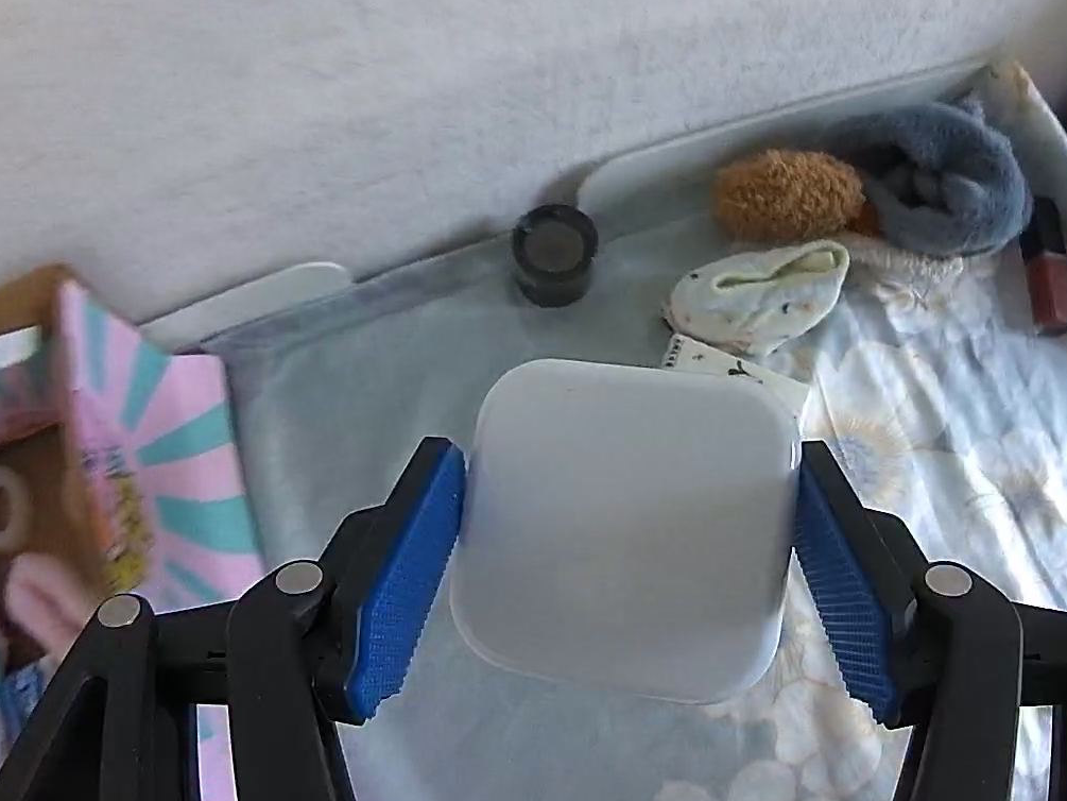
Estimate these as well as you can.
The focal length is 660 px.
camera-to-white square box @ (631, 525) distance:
4.2 inches
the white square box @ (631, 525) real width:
2.3 inches
